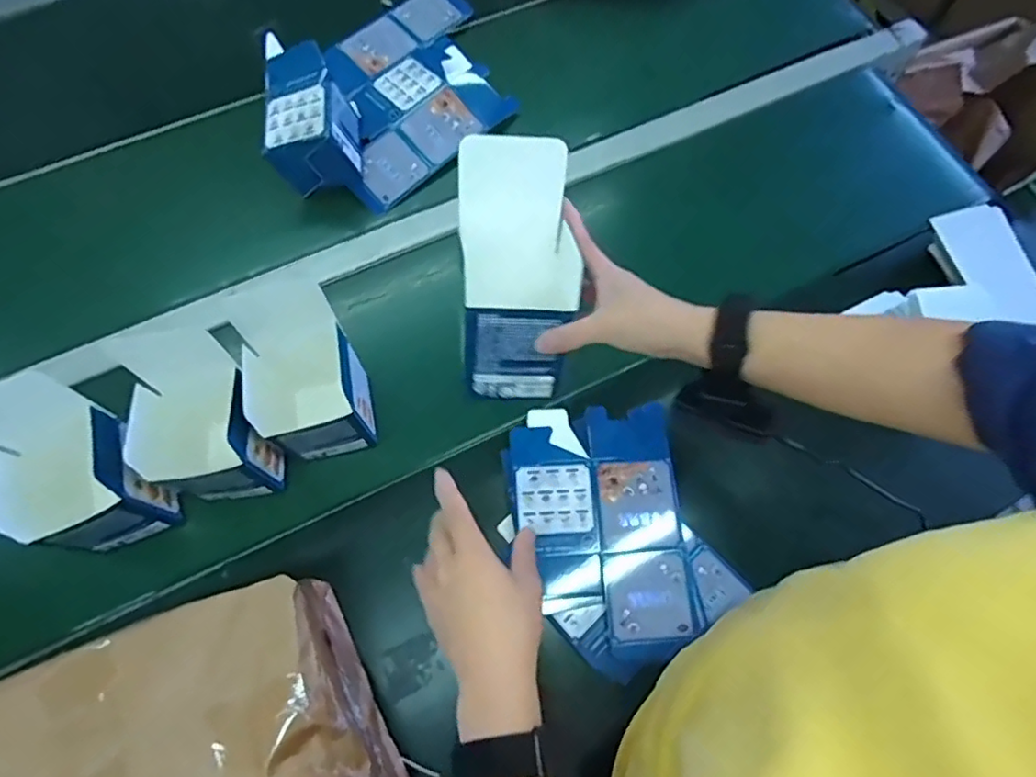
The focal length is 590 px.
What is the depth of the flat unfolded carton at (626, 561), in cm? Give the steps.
Edges: (538, 421), (654, 663)
Actual size ≈ 26.4 cm
Size in pixels = √((654 − 538)² + (663 − 421)²) = 268 px
Depth = focal length × actual size ÷ size in pixels = 590 × 26.4 ÷ 268 = 58.1 cm
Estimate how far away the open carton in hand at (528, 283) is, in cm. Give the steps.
Edges: (519, 135), (519, 399)
Actual size ≈ 20.1 cm
Size in pixels = 399 − 135 = 264 px
Depth = focal length × actual size ÷ size in pixels = 590 × 20.1 ÷ 264 = 44.9 cm
